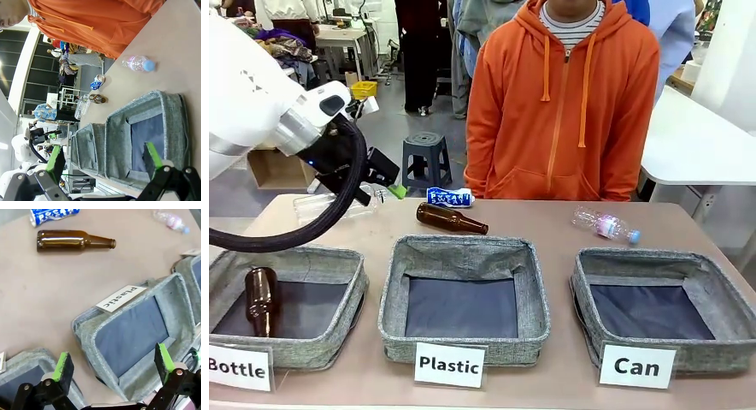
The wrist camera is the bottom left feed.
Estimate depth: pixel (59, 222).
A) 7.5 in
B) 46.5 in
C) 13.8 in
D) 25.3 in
C) 13.8 in
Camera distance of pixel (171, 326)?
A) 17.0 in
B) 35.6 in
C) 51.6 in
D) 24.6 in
A) 17.0 in
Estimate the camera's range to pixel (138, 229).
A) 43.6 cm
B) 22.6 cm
A) 43.6 cm
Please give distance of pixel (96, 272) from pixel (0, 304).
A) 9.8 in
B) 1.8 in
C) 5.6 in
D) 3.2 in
A) 9.8 in
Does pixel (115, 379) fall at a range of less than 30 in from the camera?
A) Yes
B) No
A) Yes
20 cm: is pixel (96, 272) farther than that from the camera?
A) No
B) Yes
B) Yes
